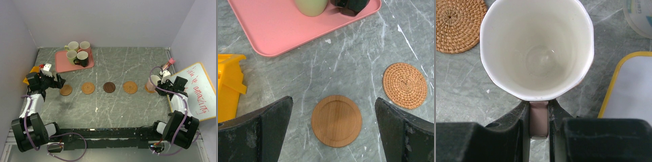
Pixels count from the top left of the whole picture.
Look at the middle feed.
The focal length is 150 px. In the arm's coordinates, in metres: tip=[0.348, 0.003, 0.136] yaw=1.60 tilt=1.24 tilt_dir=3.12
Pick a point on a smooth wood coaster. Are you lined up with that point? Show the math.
Smooth wood coaster: pixel (336, 120)
Where the gripper would land if it went straight down: (326, 114)
Gap right in the image ≈ 0.018 m
Gap up in the image ≈ -0.012 m
Image right, in the arm's axes = (cos(yaw), sin(yaw)) = (cos(1.60), sin(1.60)) = (-0.029, 1.000)
Image up, in the arm's axes = (-sin(yaw), cos(yaw)) = (-1.000, -0.029)
Move = gap right × image right + gap up × image up = 0.018 × (-0.029, 1.000) + (-0.012) × (-1.000, -0.029) = (0.011, 0.018) m
Target = tip + move = (0.348, 0.003) + (0.011, 0.018) = (0.359, 0.021) m
Distance to move = √(0.011² + 0.018²) = 0.021 m
Lined up (within 0.02 m)? 0.021 ≥ 0.02, so no
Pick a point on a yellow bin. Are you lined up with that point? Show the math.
Yellow bin: pixel (220, 84)
Where the gripper would land if it went straight down: (326, 114)
Gap right in the image ≈ -0.139 m
Gap up in the image ≈ 0.023 m
Image right, in the arm's axes = (cos(yaw), sin(yaw)) = (cos(1.60), sin(1.60)) = (-0.029, 1.000)
Image up, in the arm's axes = (-sin(yaw), cos(yaw)) = (-1.000, -0.029)
Move = gap right × image right + gap up × image up = -0.139 × (-0.029, 1.000) + 0.023 × (-1.000, -0.029) = (-0.019, -0.140) m
Target = tip + move = (0.348, 0.003) + (-0.019, -0.140) = (0.329, -0.137) m
Distance to move = √((-0.019)² + (-0.140)²) = 0.141 m
Lined up (within 0.02 m)? 0.141 ≥ 0.02, so no
